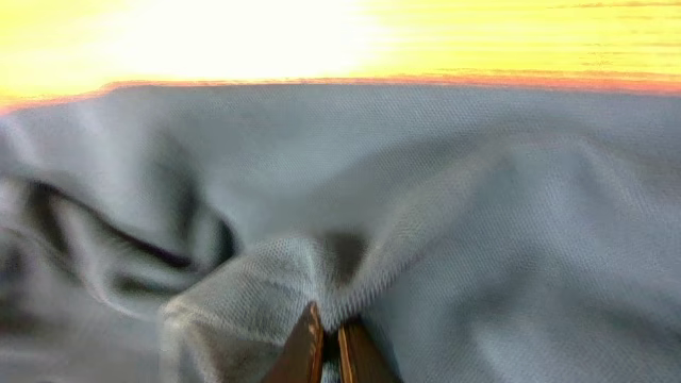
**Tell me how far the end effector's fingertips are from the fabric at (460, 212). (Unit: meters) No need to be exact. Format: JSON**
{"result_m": 0.05}

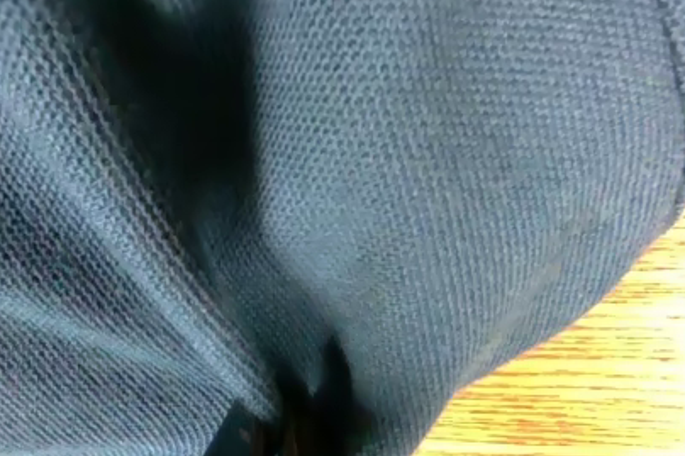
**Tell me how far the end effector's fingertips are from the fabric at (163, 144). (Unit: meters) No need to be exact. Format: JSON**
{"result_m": 0.05}

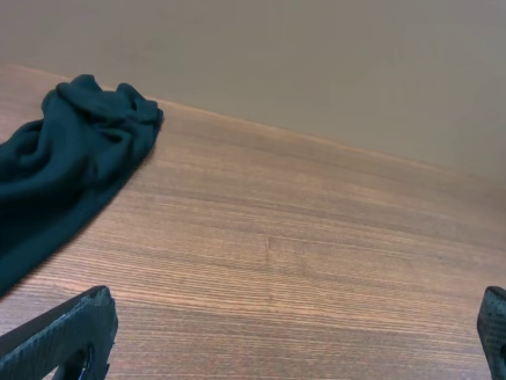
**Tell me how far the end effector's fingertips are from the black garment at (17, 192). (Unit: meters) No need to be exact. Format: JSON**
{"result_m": 0.28}

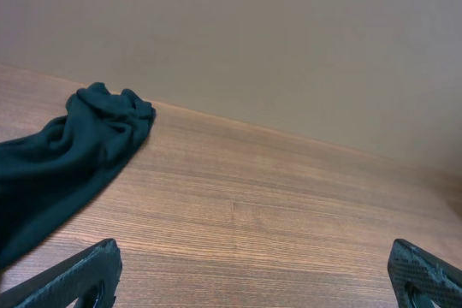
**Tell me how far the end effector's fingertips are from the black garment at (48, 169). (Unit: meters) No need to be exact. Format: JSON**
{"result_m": 0.28}

